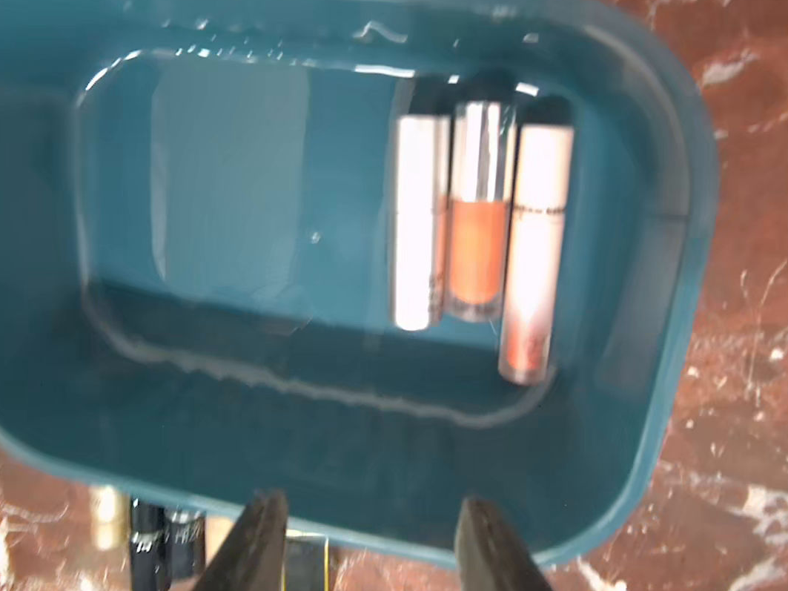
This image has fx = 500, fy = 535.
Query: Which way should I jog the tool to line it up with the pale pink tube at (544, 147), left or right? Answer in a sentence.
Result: Horizontally, the pale pink tube at (544, 147) is offset from the gripper to the right.
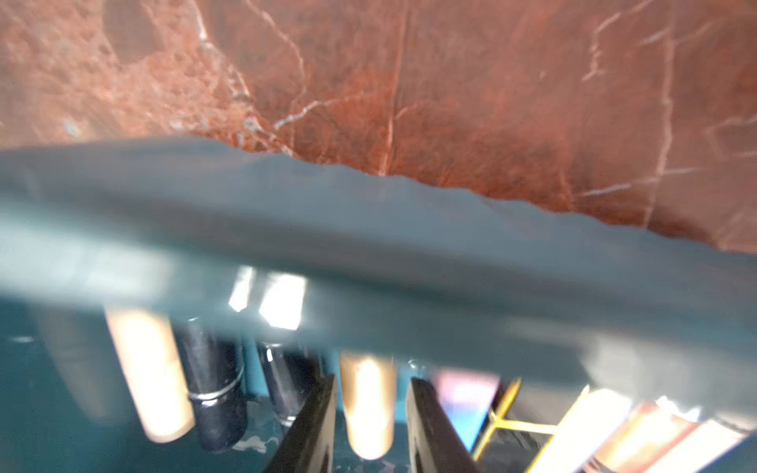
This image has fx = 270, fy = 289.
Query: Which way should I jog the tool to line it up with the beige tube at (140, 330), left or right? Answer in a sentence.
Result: Horizontally, the beige tube at (140, 330) is offset from the gripper to the left.
